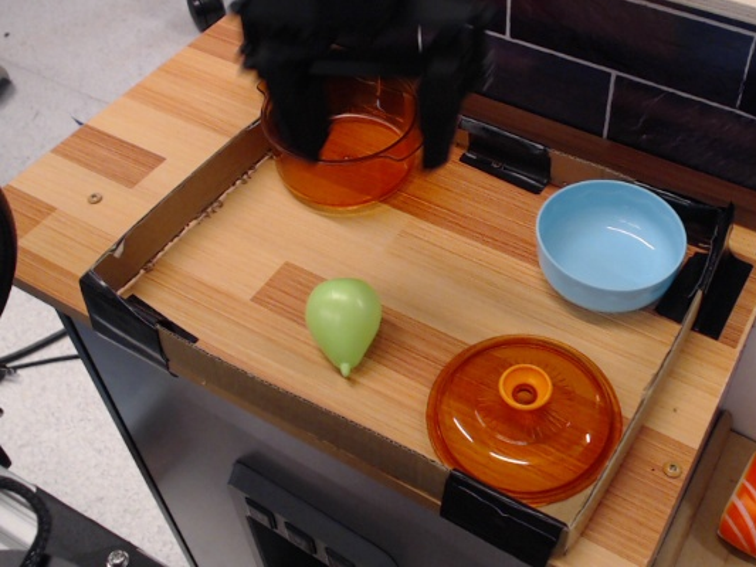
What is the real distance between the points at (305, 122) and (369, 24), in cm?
6.0
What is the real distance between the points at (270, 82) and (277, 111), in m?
0.014
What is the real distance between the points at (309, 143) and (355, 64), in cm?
4.6
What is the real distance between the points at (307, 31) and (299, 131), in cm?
4.0
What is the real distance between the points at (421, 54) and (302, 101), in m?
0.054
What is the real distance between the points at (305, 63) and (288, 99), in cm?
1.6
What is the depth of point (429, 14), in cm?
31.6
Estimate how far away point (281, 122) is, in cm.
34.8
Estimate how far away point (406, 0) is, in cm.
32.4
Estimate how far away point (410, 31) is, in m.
0.313
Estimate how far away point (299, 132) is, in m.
0.351
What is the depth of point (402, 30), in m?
0.312
